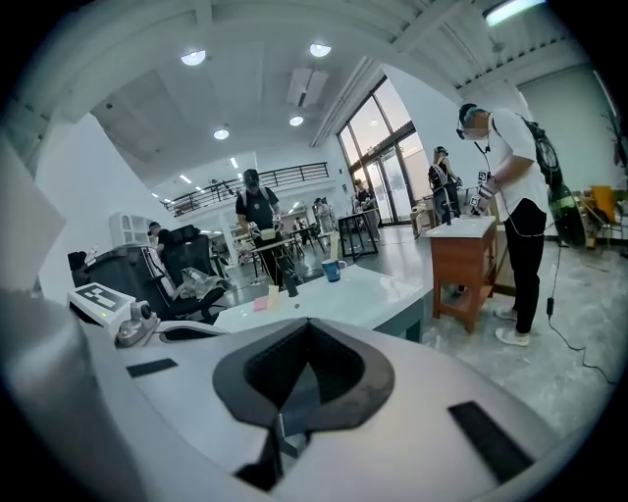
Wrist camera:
Locate any worktop and estimate the distance from the camera (m).
[373, 295], 0.43 metres
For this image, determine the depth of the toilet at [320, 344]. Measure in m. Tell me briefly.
This photo doesn't show any toilet.
Determine whether the spot at pixel [187, 214] is positioned at a distance of less than 3 metres from the camera.
no
Estimate depth: the spot at pixel [375, 154]. Measure in m. Tell me briefly.
The depth is 4.25 metres.
Point to the cup.
[334, 271]
